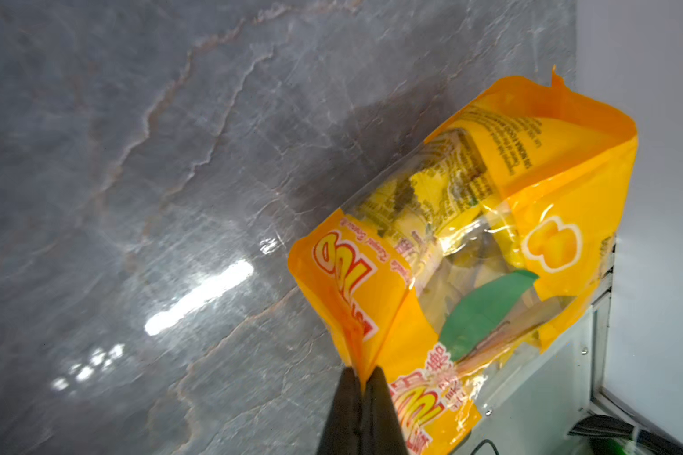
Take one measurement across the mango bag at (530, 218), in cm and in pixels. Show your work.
Real size: about 13.5 cm
Edges: (351, 366), (637, 131)
Size in the image = sqrt((637 - 351)^2 + (366 - 131)^2) = 370 px
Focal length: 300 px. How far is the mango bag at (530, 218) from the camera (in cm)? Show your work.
Distance from the camera = focal length * real size / size in the image = 300 * 13.5 / 370 = 10.9 cm
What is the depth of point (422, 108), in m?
0.161
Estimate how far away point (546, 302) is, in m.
0.124
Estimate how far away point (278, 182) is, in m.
0.140
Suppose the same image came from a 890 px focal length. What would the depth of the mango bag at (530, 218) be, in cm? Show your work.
Distance from the camera = focal length * real size / size in the image = 890 * 13.5 / 370 = 32.5 cm
